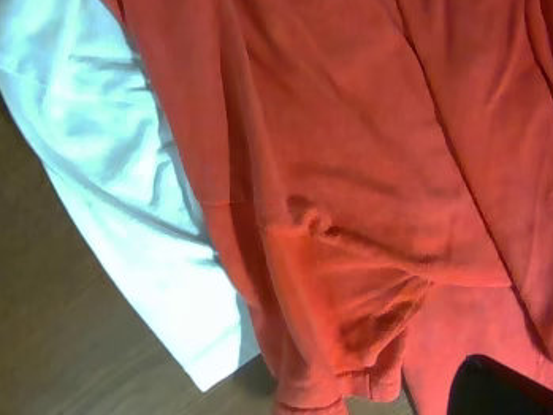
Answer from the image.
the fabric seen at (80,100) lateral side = left
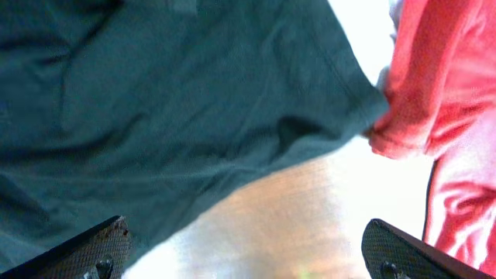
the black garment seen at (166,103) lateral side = left
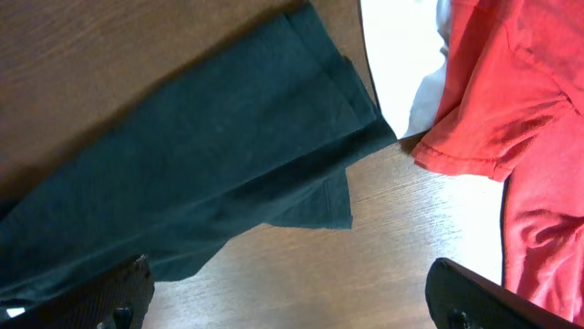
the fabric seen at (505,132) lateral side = right
